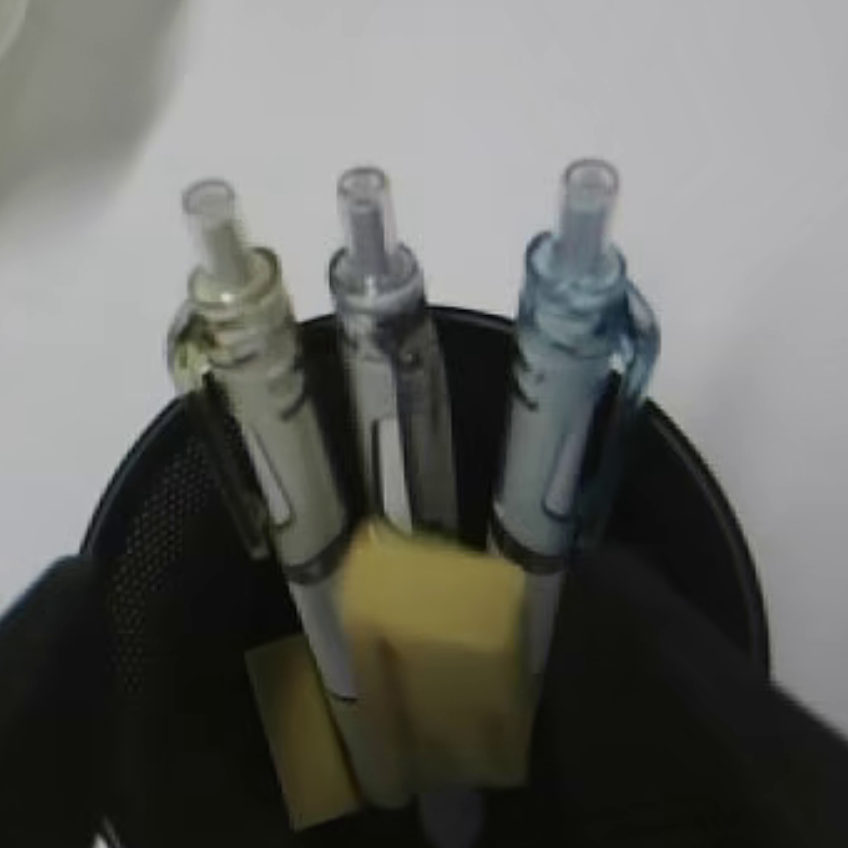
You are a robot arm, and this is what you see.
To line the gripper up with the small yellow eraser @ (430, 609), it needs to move 12 mm right.
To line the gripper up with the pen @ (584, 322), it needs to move 23 mm right.
